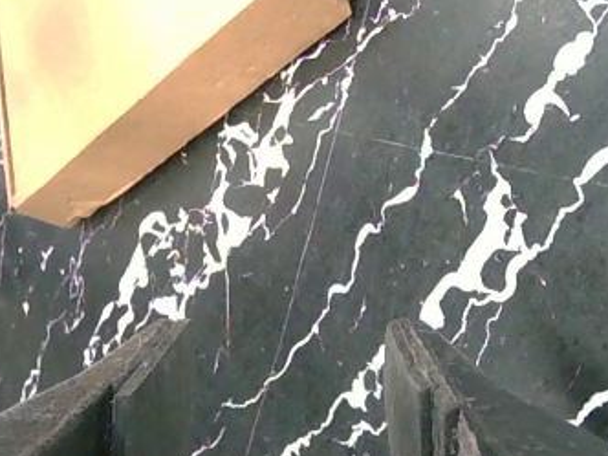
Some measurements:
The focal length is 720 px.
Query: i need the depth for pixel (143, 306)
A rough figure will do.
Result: roughly 33 centimeters
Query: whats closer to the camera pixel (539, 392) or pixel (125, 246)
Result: pixel (539, 392)
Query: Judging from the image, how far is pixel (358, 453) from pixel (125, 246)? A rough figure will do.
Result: roughly 16 centimeters
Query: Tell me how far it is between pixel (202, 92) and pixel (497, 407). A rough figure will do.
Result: roughly 22 centimeters
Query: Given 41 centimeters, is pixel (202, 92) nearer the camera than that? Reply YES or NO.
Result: YES
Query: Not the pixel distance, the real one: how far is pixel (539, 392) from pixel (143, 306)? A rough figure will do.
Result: roughly 19 centimeters
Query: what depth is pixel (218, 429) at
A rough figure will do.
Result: roughly 29 centimeters
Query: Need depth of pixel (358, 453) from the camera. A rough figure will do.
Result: roughly 24 centimeters
